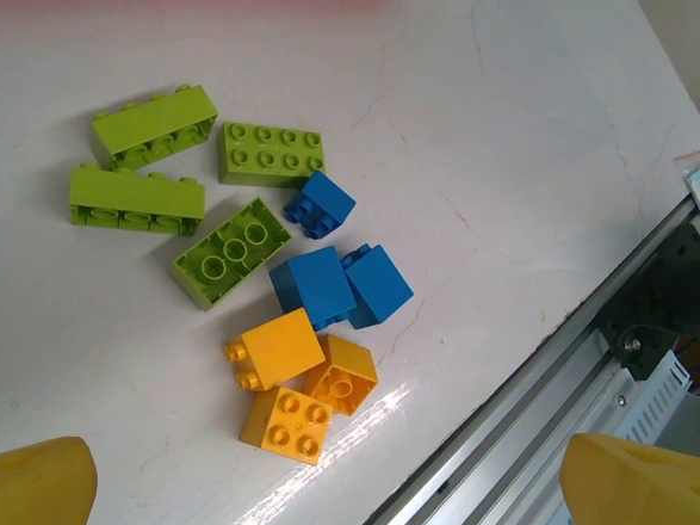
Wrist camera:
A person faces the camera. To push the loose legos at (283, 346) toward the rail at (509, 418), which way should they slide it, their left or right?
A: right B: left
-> B: left
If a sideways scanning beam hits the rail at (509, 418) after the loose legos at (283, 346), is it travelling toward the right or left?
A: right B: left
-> A: right
